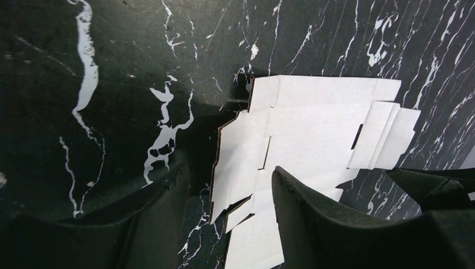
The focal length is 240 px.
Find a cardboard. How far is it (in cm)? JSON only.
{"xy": [294, 133], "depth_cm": 20.1}
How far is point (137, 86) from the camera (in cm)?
12.5
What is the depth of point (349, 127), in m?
0.239
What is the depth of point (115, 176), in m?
0.141
